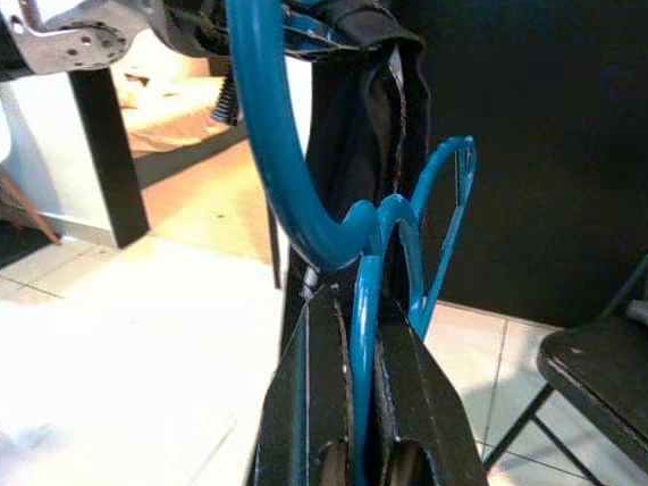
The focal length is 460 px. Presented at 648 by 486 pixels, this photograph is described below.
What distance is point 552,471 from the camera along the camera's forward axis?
0.934m

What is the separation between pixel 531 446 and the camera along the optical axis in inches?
38.50

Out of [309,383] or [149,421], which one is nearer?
[309,383]

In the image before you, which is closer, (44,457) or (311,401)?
(311,401)

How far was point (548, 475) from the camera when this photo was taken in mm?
928

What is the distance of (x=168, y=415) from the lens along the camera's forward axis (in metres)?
0.997

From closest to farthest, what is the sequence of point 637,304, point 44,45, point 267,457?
point 267,457 < point 44,45 < point 637,304

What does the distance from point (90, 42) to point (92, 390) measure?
1.029 m

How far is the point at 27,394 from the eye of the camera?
1047 mm

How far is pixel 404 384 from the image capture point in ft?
0.235

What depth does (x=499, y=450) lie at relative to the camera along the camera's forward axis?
89.0 centimetres

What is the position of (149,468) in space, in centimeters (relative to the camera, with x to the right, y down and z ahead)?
(-35.1, 45.0, 90.3)

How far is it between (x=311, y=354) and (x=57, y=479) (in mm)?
1068

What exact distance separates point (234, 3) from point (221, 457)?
1.008 meters

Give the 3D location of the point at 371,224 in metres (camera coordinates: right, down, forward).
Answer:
(0.008, -0.003, 0.078)

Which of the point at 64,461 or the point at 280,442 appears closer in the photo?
the point at 280,442

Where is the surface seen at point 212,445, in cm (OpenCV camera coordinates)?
(-23.3, 41.9, 94.3)

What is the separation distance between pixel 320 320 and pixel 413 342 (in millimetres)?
16

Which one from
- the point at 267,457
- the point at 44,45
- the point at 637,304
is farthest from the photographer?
the point at 637,304

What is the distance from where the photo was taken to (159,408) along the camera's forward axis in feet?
3.311

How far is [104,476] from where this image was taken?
2.925 ft

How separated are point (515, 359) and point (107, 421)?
3.200ft
